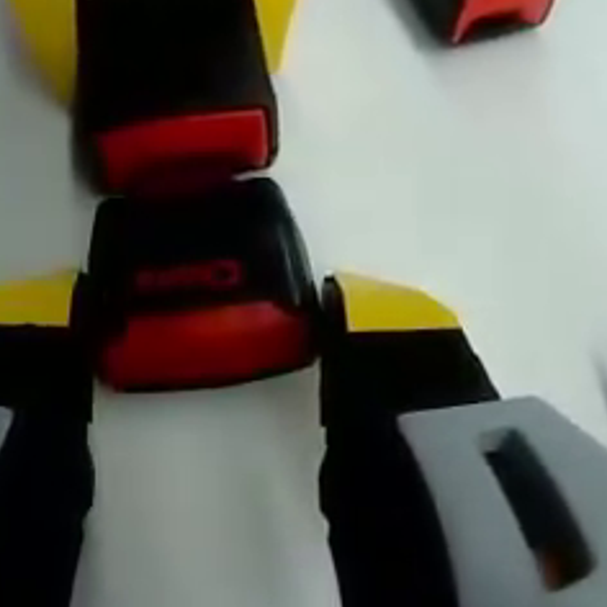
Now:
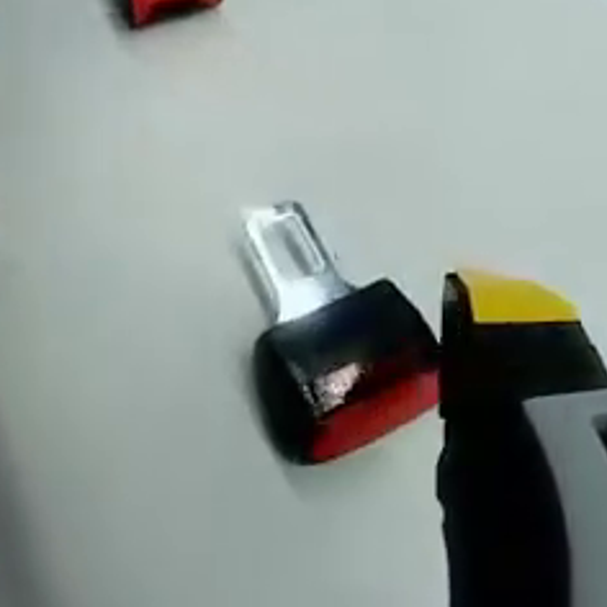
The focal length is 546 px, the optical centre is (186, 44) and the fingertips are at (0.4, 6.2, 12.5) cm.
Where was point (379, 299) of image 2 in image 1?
out of view
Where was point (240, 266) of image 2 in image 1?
[598, 379]
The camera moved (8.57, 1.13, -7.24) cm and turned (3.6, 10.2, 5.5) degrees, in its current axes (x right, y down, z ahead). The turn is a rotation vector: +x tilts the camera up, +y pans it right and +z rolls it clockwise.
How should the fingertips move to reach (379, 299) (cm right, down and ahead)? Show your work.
Same point in image 1: out of view, so can't triangulate
Estimated depth ≈ 13.8 cm
Right of the camera ≈ 5.6 cm
Down from the camera ≈ 7.4 cm
Offset = (right, down, depth) - fingertips = (5.6, 7.4, 13.8) - (0.4, 6.2, 12.5) = (5.2, 1.2, 1.3) cm
Would the fingertips close on that exact spot? no
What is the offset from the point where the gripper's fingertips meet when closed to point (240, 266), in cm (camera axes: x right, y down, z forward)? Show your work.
Same point in image 1: (598, 379)
Lens distortion: too large to triangulate
Estimated depth ≈ 17.7 cm
Right of the camera ≈ 1.9 cm
Down from the camera ≈ 7.7 cm
Offset = (right, down, depth) - fingertips = (1.9, 7.7, 17.7) - (0.4, 6.2, 12.5) = (1.5, 1.5, 5.2) cm
Would the fingertips close on that exact spot? no
